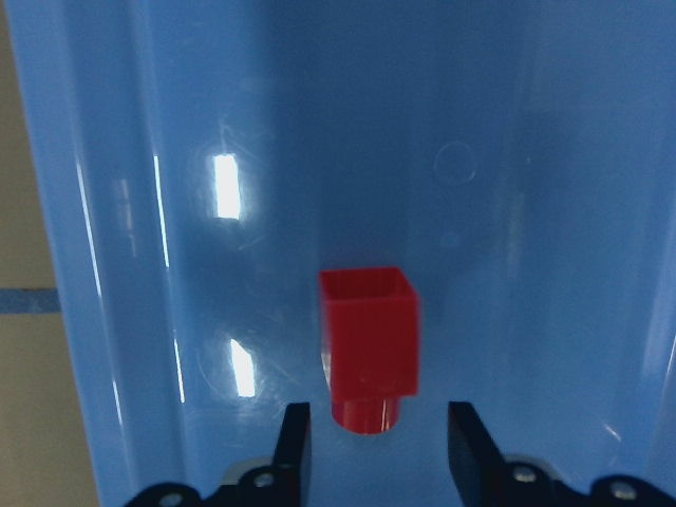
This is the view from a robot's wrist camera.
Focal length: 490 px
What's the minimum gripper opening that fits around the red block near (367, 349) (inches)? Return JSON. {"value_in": 1.2}
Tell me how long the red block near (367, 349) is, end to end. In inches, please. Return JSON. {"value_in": 2.3}
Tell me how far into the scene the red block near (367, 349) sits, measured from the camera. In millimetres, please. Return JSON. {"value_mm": 159}
